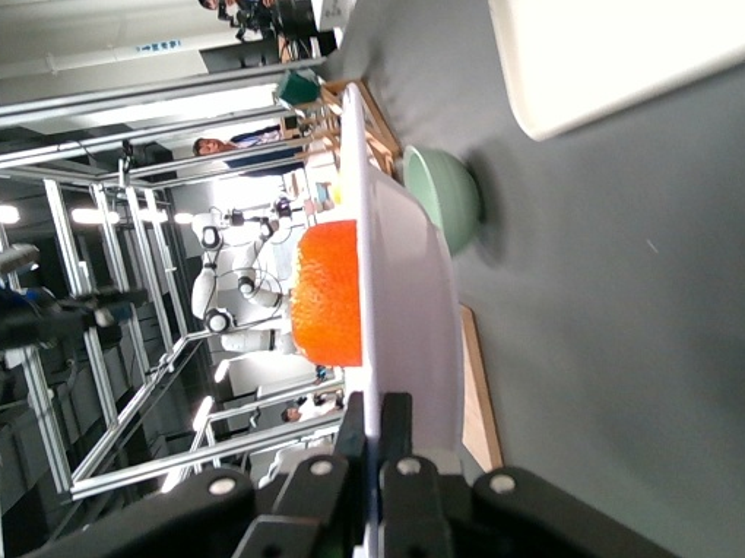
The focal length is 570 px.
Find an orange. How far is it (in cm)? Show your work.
Pixel: (325, 297)
Edges: (321, 224), (327, 366)
Apparent size = √((327 - 321)² + (366 - 224)²) = 142 px
Actual size ≈ 5.3 cm
Distance from the camera = focal length · actual size / apparent size = 570 · 5.3 / 142 = 21.3 cm
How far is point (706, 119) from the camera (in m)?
0.268
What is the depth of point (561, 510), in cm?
10.3
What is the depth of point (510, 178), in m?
0.514
